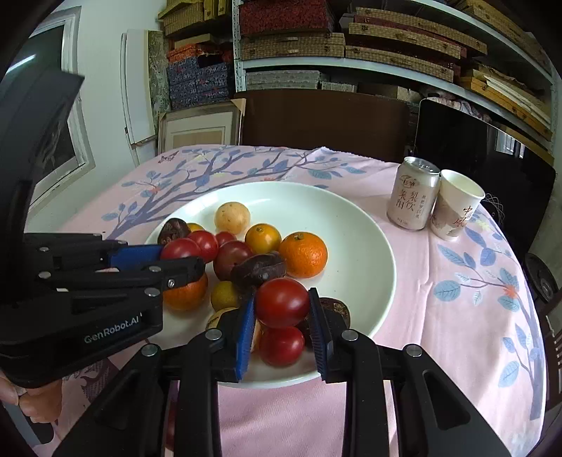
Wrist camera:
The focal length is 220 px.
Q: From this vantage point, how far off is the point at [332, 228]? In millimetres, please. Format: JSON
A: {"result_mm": 254}
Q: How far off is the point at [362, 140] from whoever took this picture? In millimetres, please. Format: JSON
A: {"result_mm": 894}
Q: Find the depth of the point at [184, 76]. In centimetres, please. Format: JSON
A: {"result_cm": 102.3}
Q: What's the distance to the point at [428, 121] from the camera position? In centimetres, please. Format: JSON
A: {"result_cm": 65.6}
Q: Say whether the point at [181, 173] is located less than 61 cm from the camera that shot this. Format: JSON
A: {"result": true}
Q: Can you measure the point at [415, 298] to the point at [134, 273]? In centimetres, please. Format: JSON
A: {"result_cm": 23.1}
